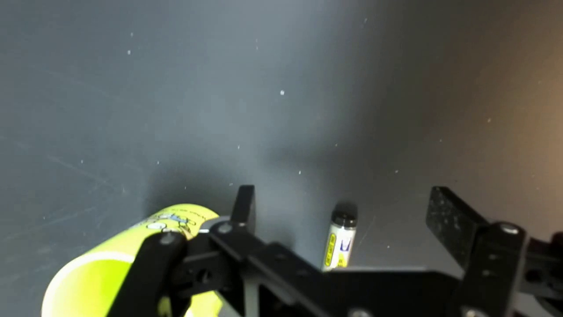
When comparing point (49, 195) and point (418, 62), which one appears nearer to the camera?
point (418, 62)

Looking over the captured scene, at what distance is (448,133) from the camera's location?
8.86 inches

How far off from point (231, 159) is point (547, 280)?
7.58 inches

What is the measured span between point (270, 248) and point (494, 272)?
2.41 inches

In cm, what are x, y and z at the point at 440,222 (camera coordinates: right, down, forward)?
(7.2, 2.8, 14.8)

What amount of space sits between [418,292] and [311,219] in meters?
0.16

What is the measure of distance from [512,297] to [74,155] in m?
0.29

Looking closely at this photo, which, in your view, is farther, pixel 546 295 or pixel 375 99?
pixel 375 99

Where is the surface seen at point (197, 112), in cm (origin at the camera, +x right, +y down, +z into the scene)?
(-6.5, -3.6, 24.4)

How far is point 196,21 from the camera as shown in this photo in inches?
9.21

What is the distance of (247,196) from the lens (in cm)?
14.2

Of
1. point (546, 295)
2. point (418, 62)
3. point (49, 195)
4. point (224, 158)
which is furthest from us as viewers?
point (49, 195)

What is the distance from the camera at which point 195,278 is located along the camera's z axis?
11.3 cm

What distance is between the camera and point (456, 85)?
0.22 m

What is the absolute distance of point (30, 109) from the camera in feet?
0.85

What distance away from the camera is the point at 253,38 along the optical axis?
0.23 meters

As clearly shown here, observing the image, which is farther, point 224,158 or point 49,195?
point 49,195

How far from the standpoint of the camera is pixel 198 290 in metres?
0.12

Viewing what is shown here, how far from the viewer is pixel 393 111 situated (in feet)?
0.75

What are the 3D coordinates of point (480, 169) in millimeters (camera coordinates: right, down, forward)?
(138, 7, 226)

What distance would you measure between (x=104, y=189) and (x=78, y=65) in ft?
0.32

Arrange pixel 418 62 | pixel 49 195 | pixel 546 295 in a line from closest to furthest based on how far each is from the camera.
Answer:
pixel 546 295, pixel 418 62, pixel 49 195

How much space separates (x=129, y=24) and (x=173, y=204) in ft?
0.46
